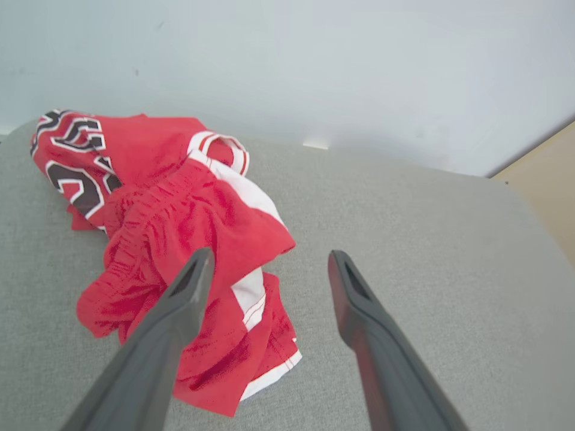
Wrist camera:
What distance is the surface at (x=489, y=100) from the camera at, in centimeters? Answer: Approximately 64.1 cm.
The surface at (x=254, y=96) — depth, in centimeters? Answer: Approximately 57.6 cm.
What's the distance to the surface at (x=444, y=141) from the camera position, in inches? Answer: Approximately 28.5 in.
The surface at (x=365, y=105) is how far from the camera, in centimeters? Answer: Approximately 62.6 cm.
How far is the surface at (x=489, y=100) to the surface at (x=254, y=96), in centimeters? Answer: Approximately 48.9 cm.
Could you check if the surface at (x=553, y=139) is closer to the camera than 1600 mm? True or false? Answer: True.
